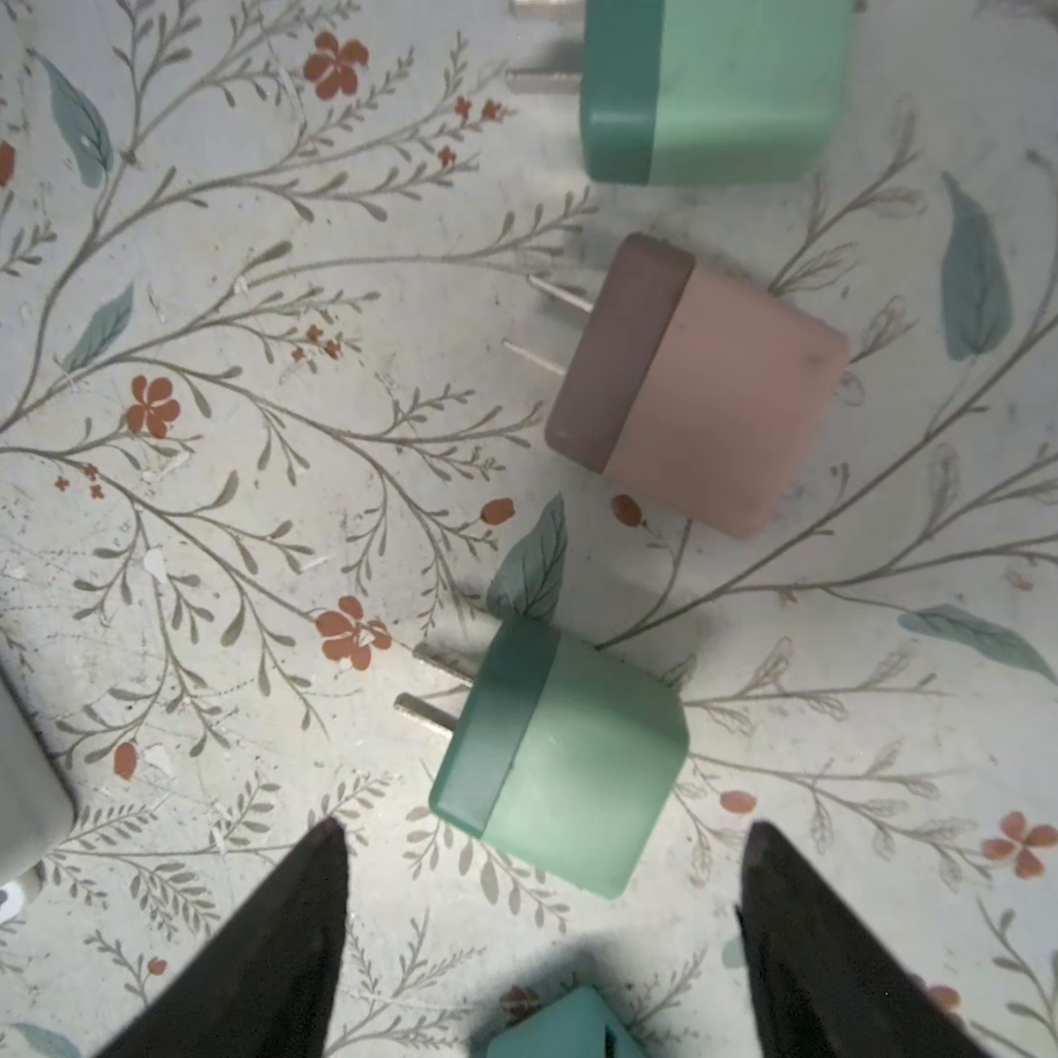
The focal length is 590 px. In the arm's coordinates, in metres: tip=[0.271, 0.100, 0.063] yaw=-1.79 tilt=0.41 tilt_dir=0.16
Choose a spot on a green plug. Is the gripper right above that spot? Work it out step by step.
Green plug: pixel (557, 760)
Where the gripper would land: (559, 765)
Offset right in the image ~ -0.001 m
Offset up in the image ~ 0.001 m
Image right, in the arm's axes = (cos(yaw), sin(yaw)) = (cos(-1.79), sin(-1.79)) = (-0.217, -0.976)
Image up, in the arm's axes = (-sin(yaw), cos(yaw)) = (0.976, -0.217)
Move = offset right * image right + offset up * image up = -0.001 * (-0.217, -0.976) + 0.001 * (0.976, -0.217) = (0.001, 0.001) m
Goal = tip + move = (0.271, 0.100) + (0.001, 0.001) = (0.272, 0.101) m
Length of the move = sqrt(0.001**2 + 0.001**2) = 0.001 m
Lined up (within 0.02 m)? 0.001 < 0.02, so yes
